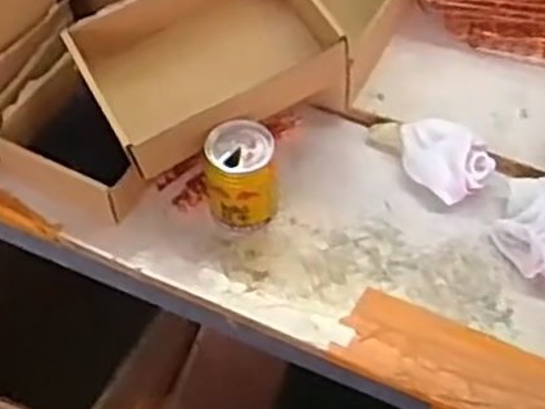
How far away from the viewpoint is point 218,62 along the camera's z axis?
77.7 centimetres

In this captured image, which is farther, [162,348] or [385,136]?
[162,348]

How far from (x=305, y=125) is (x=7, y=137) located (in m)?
0.280

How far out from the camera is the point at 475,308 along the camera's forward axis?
2.297ft

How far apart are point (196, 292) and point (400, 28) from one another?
0.350 metres

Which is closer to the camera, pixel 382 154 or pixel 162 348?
pixel 382 154

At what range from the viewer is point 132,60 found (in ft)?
2.497

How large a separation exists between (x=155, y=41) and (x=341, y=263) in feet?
0.869

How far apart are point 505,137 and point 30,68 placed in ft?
1.481

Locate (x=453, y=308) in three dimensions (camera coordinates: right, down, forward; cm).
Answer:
(15.2, 8.8, 70.1)

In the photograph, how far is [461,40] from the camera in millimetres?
851

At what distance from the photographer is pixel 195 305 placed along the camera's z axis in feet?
2.397

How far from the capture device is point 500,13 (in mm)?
842

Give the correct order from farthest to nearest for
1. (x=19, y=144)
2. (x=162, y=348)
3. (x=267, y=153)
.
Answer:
(x=162, y=348), (x=19, y=144), (x=267, y=153)

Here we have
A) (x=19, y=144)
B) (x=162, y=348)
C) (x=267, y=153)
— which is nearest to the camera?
(x=267, y=153)

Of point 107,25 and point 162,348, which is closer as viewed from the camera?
point 107,25

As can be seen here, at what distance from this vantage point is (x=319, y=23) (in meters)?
0.740

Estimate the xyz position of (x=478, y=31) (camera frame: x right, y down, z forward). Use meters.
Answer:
(0.211, -0.177, 0.852)

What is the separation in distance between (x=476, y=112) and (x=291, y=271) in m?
0.247

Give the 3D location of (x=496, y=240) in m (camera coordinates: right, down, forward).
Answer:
(0.195, 0.031, 0.724)

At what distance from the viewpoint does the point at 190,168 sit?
30.20 inches

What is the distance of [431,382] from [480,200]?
0.187 m

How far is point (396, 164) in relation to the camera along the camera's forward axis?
2.551 feet
